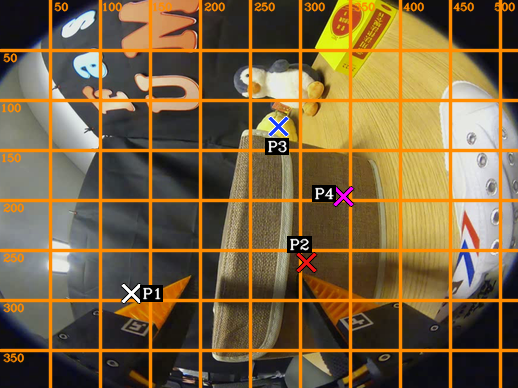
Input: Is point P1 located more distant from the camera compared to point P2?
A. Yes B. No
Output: A
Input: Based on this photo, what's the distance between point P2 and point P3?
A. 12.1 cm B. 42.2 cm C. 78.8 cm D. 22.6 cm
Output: B
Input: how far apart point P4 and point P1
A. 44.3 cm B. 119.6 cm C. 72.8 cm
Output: B
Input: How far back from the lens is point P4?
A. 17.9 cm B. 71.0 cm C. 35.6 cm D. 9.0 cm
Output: A
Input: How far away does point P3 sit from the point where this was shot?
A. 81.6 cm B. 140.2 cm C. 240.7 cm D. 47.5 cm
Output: D
